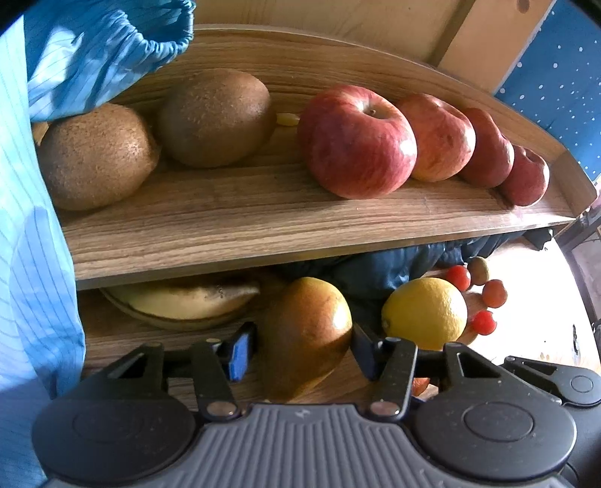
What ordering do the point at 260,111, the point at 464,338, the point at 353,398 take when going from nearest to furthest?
the point at 260,111
the point at 353,398
the point at 464,338

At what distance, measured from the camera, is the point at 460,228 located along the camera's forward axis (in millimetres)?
177

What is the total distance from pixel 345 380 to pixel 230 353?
0.345 ft

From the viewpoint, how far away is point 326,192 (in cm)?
15.5

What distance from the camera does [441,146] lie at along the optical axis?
0.486 feet

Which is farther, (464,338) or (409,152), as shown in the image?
(464,338)

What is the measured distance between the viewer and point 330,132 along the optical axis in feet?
0.380

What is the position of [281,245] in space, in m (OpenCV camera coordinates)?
(-0.010, -0.006, 0.132)

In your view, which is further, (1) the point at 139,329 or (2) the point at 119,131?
(1) the point at 139,329

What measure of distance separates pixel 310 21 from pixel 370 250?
155 millimetres

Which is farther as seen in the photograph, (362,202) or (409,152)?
(362,202)

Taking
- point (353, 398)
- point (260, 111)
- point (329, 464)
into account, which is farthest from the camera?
point (353, 398)

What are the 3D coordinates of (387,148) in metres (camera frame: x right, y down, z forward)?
(0.039, -0.049, 0.114)

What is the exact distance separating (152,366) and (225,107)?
11.2cm

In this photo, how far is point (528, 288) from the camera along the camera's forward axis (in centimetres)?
27.0

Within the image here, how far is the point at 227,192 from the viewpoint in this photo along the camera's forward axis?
0.137m

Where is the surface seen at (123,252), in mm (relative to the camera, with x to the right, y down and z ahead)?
(-82, -3, 108)

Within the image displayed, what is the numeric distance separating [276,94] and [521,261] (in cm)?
36.2

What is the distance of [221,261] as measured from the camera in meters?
0.122

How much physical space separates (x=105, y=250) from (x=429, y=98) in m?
0.210

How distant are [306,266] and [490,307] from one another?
0.653 feet

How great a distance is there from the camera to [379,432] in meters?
0.052

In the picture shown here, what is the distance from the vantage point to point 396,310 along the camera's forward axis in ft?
0.552
